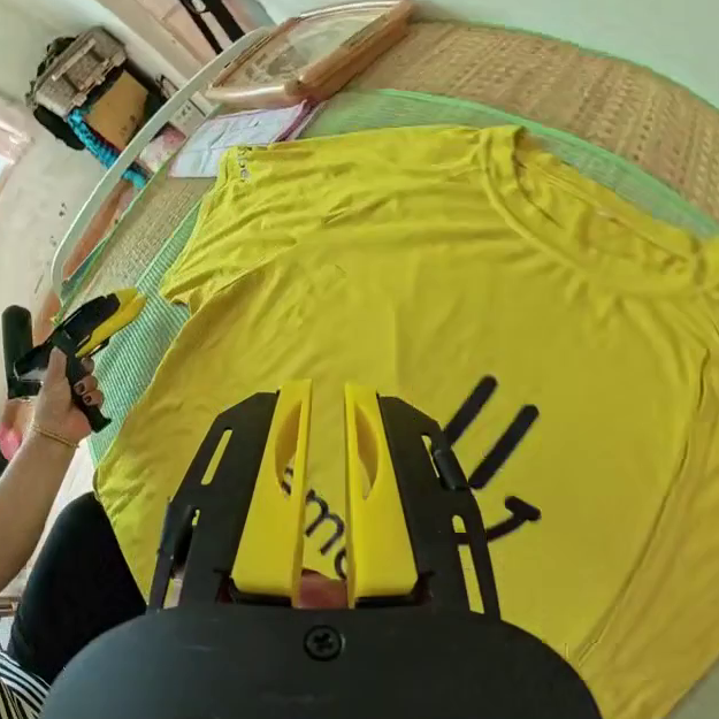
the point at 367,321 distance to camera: 38.9 cm
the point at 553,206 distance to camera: 34.1 cm
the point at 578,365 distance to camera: 29.4 cm
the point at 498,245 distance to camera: 35.7 cm
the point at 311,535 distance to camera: 32.9 cm
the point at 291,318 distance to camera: 43.1 cm
